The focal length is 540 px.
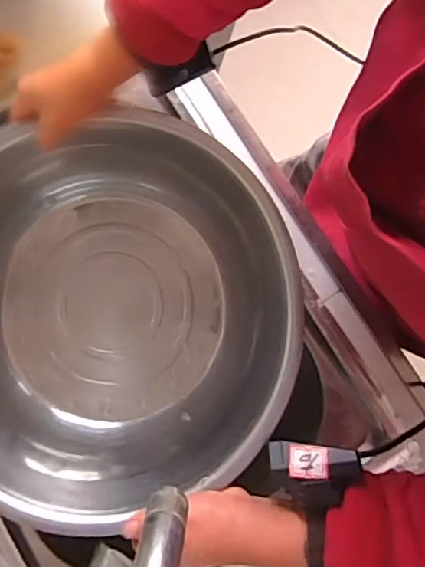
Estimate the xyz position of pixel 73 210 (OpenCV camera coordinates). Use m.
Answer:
(-0.157, -0.084, 0.589)

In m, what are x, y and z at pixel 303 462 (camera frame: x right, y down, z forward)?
(0.066, 0.131, 0.450)

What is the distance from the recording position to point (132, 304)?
60.3 cm

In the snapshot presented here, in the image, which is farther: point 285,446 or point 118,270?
point 118,270

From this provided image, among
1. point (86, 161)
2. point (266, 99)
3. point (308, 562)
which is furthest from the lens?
point (266, 99)

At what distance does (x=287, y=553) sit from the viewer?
0.44m

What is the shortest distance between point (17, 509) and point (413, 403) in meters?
0.39

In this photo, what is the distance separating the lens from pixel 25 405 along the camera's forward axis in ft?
1.83

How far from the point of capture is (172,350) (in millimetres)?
595

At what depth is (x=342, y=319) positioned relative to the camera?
1.941ft

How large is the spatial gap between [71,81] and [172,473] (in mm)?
371

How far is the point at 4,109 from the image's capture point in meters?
0.54

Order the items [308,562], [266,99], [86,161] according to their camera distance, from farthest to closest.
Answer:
[266,99]
[86,161]
[308,562]

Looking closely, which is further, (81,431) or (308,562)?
(81,431)

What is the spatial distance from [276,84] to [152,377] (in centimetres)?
84.8

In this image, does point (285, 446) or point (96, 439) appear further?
point (96, 439)

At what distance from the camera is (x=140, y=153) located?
0.55m

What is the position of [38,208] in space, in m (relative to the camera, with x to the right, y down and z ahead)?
(-0.189, -0.083, 0.566)

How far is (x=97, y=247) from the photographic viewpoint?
0.60 m

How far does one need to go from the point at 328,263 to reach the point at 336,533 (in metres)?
0.25

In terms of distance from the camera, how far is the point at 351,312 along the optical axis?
593 millimetres

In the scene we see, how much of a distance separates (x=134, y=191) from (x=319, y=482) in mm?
328

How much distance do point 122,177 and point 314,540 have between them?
36.9cm
